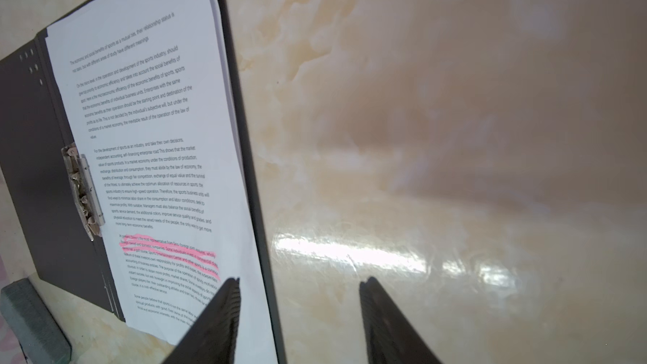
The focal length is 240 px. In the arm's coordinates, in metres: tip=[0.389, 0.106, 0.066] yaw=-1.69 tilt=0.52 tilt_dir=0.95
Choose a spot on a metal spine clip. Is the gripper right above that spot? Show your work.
Metal spine clip: at (87, 204)
Going straight down, the gripper lands at: (338, 225)
Error right in the picture ≈ -0.273 m
Error up in the picture ≈ -0.037 m (measured in the arm's xy plane; from this camera angle, the point appears above the landing spot)
Picture right, in the arm's axes = (cos(yaw), sin(yaw)) = (cos(-1.69), sin(-1.69)) = (-0.119, -0.993)
Picture up, in the arm's axes = (-sin(yaw), cos(yaw)) = (0.993, -0.119)
Move = error right · picture right + error up · picture up = -0.273 · (-0.119, -0.993) + (-0.037) · (0.993, -0.119) = (-0.004, 0.275) m
Target = tip + move = (0.389, 0.106) + (-0.004, 0.275) = (0.385, 0.381) m
Length of the move = √((-0.004)² + 0.275²) = 0.275 m
Lined up (within 0.02 m)? 0.275 ≥ 0.02, so no
